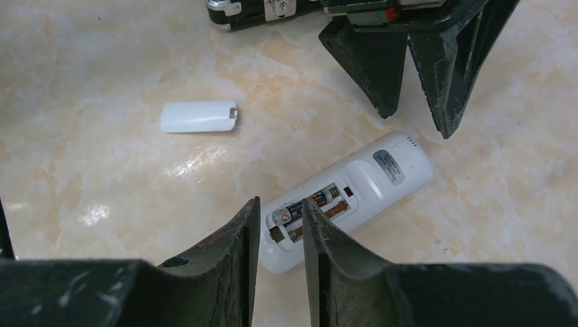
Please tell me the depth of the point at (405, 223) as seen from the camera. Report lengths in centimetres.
21.6
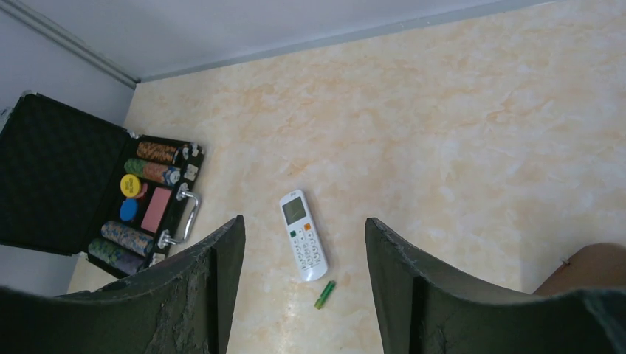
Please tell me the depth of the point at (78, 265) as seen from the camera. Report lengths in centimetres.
74.1
